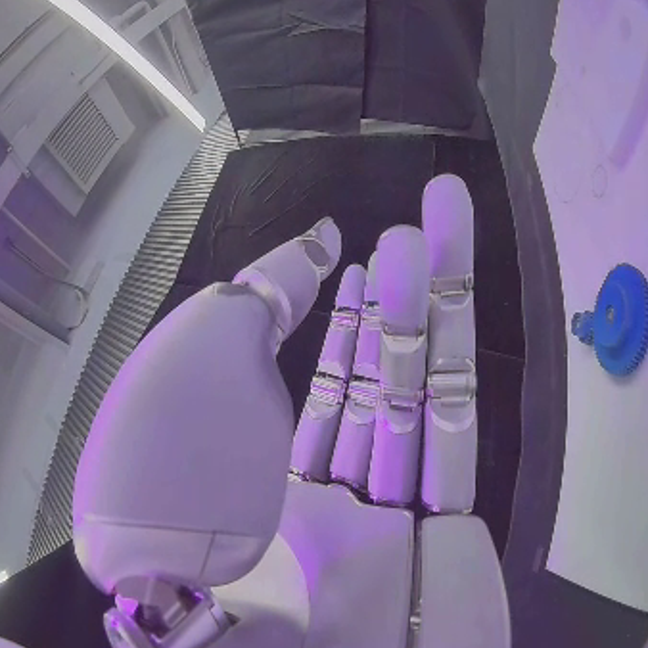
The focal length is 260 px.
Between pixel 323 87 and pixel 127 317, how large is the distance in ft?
4.312

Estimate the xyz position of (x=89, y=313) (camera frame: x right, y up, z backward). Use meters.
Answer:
(-1.380, 0.059, -1.126)

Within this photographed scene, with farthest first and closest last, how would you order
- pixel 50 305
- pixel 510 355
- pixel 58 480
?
pixel 50 305 > pixel 58 480 > pixel 510 355

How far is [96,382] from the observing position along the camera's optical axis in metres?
1.021

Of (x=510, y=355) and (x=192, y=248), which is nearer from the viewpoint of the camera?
(x=510, y=355)

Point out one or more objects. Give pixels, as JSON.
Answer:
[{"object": "gear", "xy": [620, 319]}]

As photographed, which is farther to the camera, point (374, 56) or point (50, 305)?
point (50, 305)

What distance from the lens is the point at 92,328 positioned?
111.8cm

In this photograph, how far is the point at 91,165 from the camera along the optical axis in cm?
113.3

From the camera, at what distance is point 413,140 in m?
0.979

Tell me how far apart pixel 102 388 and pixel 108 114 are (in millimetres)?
1457

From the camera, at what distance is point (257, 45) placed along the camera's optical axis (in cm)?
79.3

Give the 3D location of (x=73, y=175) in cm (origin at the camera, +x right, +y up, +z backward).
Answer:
(-154.8, 79.4, -103.9)

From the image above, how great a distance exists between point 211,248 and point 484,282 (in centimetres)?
105.1

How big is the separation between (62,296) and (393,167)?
1.968m

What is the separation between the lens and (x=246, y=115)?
1078 mm

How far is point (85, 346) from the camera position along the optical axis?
3.565 ft

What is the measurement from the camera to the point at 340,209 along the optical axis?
94.5cm
